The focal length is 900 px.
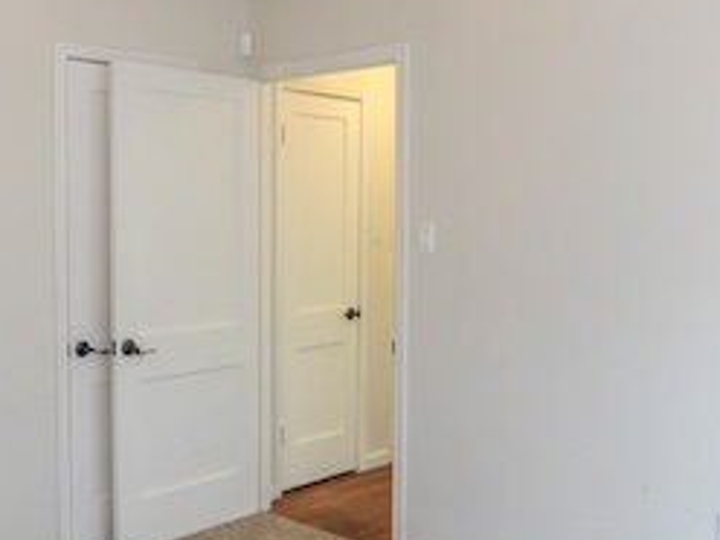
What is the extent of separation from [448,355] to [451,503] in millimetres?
597

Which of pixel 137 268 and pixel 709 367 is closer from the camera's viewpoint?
pixel 709 367

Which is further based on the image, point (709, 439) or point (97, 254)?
point (97, 254)

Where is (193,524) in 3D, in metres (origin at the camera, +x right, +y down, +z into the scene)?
(-0.76, 1.15, 3.99)

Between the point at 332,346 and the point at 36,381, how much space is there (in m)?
1.74

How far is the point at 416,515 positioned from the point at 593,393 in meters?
0.96

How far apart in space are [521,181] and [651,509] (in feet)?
4.03

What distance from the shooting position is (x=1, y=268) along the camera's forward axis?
335cm

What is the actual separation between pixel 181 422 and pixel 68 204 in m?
1.09

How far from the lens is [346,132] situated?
479 cm

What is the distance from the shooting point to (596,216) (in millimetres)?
3223

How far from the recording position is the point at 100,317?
3740 millimetres

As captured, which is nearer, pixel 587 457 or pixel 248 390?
pixel 587 457

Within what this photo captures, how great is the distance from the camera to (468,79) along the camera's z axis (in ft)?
11.5

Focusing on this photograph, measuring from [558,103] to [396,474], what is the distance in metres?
1.65

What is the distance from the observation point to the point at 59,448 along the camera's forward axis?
11.7 feet

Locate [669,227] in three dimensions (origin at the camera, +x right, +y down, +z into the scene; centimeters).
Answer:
(100, -14, 308)

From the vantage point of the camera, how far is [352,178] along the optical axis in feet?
15.9

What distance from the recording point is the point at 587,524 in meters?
3.29

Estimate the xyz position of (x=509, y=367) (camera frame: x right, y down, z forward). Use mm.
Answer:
(551, 368, 3460)

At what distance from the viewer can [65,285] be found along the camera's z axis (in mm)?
3563
